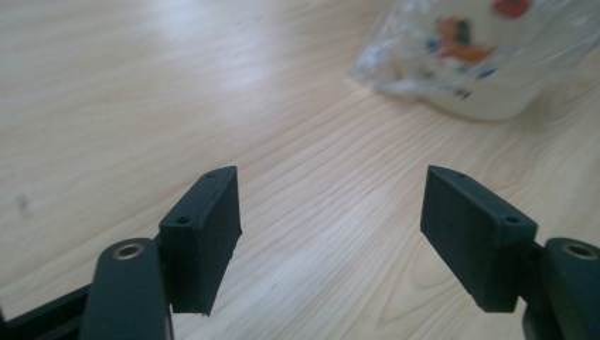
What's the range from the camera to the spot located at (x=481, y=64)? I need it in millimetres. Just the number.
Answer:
228
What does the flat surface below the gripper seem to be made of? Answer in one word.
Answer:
Wood
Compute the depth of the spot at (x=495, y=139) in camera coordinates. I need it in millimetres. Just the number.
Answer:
253
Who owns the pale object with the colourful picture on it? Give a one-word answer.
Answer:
Unknown
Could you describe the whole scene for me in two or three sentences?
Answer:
Two dark gripper fingers reach in from the bottom corners over a light tabletop with a visible grain. At the upper right is a pale, rounded object with a colourful picture on it, partly covered by clear, crinkled plastic. The rest of the tabletop in view is mostly empty.
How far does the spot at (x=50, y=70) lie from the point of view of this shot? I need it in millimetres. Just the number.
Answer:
240
